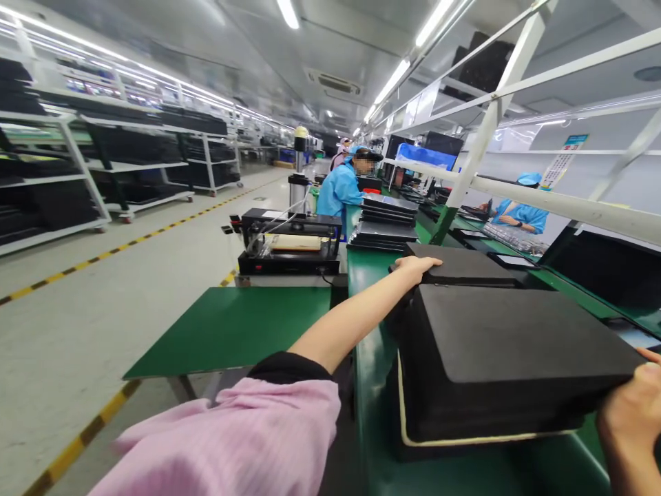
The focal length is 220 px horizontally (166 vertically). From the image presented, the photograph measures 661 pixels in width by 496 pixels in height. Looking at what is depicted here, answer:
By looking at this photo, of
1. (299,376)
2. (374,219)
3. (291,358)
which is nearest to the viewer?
(299,376)

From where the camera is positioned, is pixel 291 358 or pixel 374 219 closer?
pixel 291 358

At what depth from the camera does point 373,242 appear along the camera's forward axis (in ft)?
3.128

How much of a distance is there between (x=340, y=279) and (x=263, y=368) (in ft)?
2.775

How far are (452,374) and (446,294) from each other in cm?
12.2

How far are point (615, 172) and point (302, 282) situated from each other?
1.515m

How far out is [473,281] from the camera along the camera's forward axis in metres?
0.367

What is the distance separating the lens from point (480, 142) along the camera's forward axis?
56.2 cm

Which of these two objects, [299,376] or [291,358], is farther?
[291,358]

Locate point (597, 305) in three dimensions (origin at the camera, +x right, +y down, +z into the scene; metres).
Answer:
(1.026, 0.313, 0.565)

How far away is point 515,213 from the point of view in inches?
64.66

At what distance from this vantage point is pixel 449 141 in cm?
184.7

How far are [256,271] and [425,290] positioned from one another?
2.814 feet

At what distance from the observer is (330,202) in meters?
1.743

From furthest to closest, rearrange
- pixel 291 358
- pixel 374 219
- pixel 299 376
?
pixel 374 219, pixel 291 358, pixel 299 376

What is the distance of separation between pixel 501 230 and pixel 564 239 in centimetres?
48.9

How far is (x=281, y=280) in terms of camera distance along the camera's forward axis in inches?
43.67

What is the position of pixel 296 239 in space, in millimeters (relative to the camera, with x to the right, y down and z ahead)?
(-135, -51, 1095)

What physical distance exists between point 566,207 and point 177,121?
3.557 metres

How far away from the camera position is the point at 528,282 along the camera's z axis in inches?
30.68

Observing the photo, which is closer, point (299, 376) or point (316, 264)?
point (299, 376)

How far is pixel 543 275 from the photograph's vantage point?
811 mm

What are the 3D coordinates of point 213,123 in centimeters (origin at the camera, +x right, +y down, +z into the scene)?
(-126.8, -192.8, 322.5)
